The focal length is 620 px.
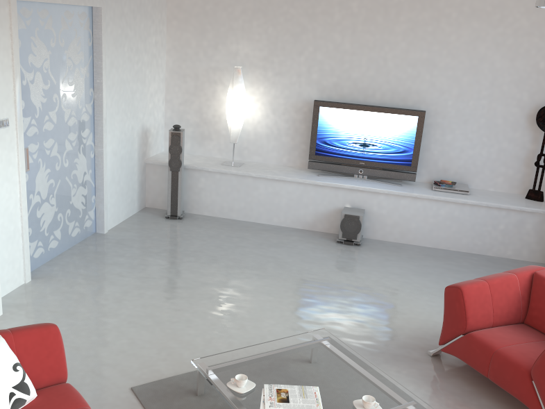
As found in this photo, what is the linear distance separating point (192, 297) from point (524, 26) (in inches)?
193

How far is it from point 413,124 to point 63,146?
4036 mm

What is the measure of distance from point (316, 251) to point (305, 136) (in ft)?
5.82

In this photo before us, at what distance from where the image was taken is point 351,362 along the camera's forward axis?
13.6ft

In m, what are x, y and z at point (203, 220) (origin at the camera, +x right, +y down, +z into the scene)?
(-0.87, 0.20, 7.81)

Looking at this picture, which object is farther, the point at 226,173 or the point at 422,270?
the point at 226,173

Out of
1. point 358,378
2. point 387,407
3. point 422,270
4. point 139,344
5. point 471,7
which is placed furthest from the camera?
point 471,7

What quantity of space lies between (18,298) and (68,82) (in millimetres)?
2190

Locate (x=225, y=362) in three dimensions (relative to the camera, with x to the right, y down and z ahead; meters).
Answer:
(-0.31, 1.05, 4.03)

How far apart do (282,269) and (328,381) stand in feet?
8.50

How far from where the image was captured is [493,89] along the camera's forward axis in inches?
292

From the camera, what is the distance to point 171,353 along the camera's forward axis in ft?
15.2

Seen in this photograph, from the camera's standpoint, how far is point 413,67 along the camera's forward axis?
755 centimetres

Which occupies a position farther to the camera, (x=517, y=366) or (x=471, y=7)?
(x=471, y=7)

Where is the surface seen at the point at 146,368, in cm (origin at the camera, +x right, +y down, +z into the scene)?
(-91, 119, 443)

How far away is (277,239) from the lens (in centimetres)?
733

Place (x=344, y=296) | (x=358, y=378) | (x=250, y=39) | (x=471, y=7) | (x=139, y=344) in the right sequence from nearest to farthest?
1. (x=358, y=378)
2. (x=139, y=344)
3. (x=344, y=296)
4. (x=471, y=7)
5. (x=250, y=39)

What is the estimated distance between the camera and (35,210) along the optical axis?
5.83 meters

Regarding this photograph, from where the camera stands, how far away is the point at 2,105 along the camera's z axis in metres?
5.04

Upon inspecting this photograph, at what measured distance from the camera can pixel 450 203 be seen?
7.27 m

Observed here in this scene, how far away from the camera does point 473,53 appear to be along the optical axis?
24.2 ft

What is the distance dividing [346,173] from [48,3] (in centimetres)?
409
